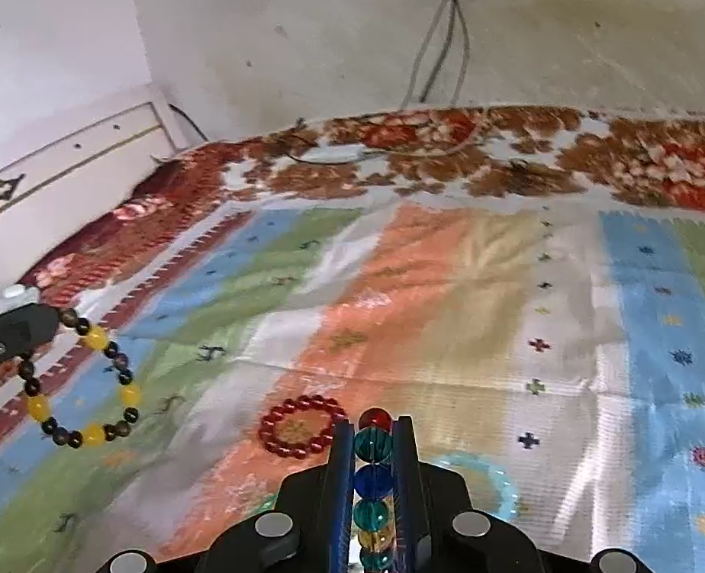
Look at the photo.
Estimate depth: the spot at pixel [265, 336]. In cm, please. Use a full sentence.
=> Looking through the camera, the spot at pixel [265, 336] is about 51.1cm away.
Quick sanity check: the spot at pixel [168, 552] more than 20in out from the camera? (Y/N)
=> N
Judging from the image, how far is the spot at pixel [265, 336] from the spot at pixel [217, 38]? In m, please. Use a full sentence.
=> The segment joining the spot at pixel [265, 336] and the spot at pixel [217, 38] has a length of 1.043m.
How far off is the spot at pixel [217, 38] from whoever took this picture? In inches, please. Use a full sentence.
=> The z-distance from the camera to the spot at pixel [217, 38] is 45.7in.
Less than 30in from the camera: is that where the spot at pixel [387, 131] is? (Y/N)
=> N
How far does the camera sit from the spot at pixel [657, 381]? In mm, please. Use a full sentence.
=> The range from the camera to the spot at pixel [657, 381] is 336mm.
